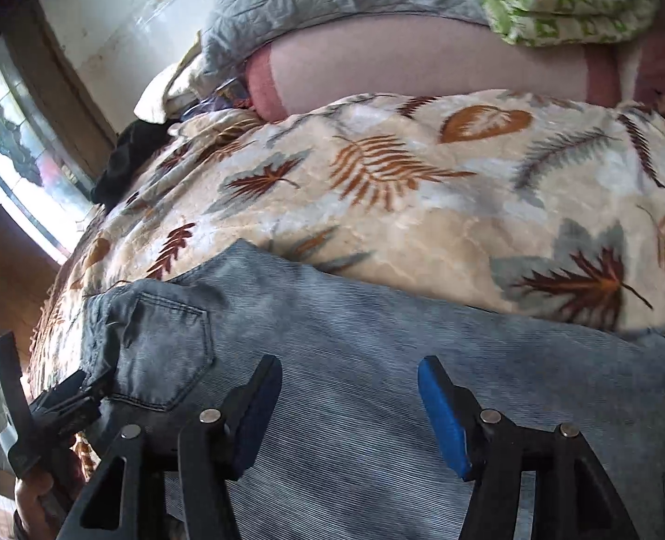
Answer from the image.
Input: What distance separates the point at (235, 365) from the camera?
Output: The point at (235, 365) sits 19.1 cm from the camera.
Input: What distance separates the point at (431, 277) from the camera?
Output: The point at (431, 277) sits 20.2 cm from the camera.
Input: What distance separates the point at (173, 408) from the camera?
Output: The point at (173, 408) sits 18.2 cm from the camera.
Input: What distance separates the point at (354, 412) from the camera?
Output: The point at (354, 412) sits 15.3 cm from the camera.
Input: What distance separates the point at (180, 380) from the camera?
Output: The point at (180, 380) sits 19.5 cm from the camera.
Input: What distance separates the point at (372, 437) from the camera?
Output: The point at (372, 437) sits 13.9 cm from the camera.
